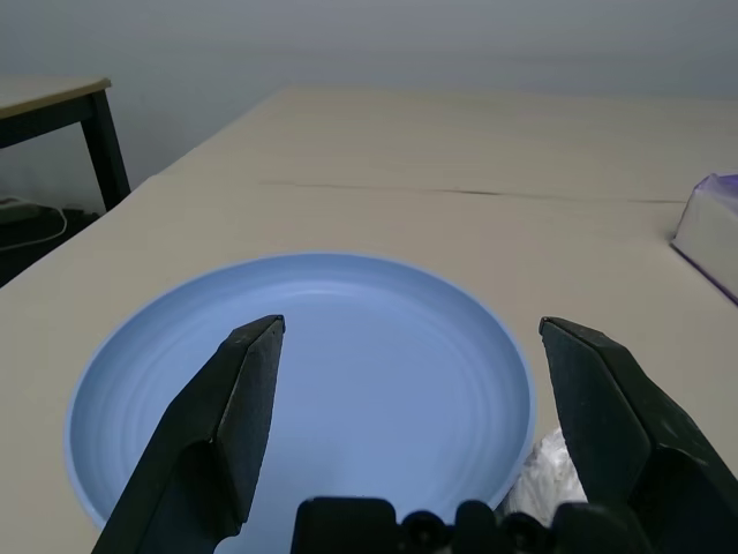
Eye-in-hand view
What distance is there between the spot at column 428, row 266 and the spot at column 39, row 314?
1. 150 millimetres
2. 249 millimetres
2. 249 millimetres
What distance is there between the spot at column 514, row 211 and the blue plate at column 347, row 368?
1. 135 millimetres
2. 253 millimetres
2. 253 millimetres
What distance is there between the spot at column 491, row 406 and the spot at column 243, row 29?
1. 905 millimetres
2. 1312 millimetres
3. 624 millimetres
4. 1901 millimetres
2. 1312 millimetres
